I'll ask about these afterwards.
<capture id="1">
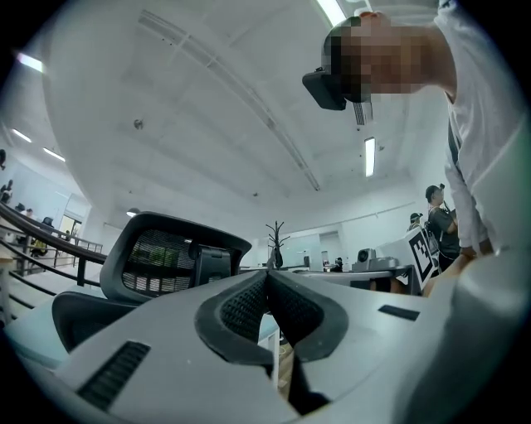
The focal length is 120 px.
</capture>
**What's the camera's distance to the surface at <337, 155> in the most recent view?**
3.74 meters

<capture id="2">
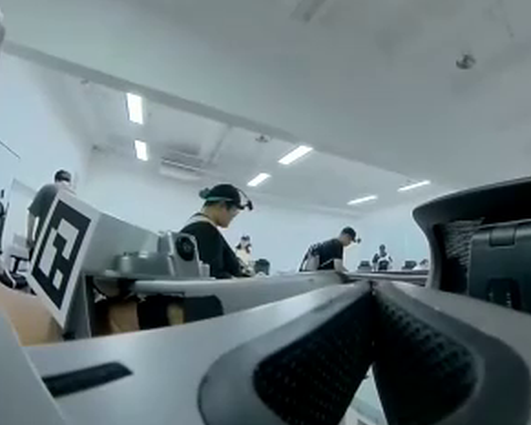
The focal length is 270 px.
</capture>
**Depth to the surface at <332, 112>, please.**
3.45 meters

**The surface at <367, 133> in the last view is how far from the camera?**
3.62 meters

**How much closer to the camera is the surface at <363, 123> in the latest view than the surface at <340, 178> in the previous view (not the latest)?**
1.12 meters

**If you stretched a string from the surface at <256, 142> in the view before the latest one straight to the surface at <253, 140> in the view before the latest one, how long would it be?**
0.12 meters

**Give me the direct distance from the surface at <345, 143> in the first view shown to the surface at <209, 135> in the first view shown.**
4.20 meters

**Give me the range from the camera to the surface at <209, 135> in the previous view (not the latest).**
3.31 meters

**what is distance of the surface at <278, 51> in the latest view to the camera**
3.23 meters

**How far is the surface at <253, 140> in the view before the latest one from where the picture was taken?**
3.55 meters

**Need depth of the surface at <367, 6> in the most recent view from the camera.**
2.92 meters

